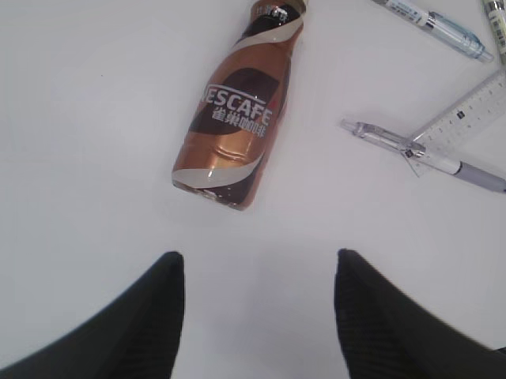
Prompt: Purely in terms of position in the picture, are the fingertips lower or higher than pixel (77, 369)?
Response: Higher

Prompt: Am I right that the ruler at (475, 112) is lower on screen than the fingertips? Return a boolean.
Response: False

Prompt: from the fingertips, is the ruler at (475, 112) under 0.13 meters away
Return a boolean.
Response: False

